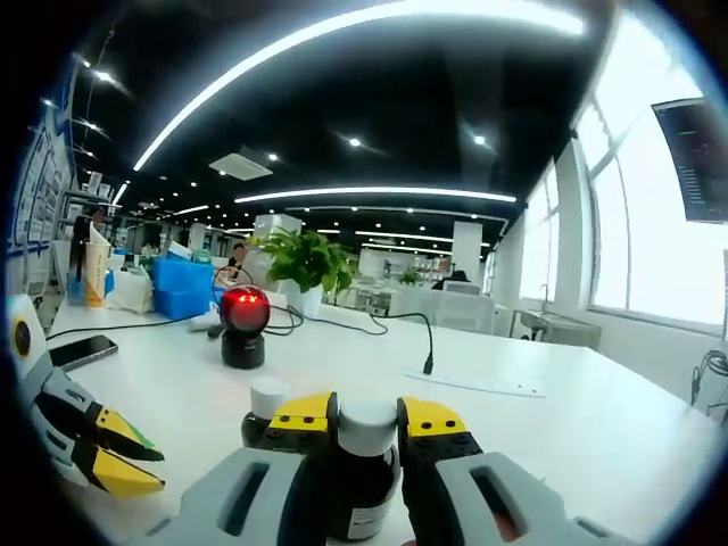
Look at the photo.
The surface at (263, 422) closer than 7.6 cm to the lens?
no
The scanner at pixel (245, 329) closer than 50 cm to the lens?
yes
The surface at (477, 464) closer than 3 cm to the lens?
no
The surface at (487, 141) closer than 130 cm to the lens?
no
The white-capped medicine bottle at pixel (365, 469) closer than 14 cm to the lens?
yes
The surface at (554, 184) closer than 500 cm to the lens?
yes
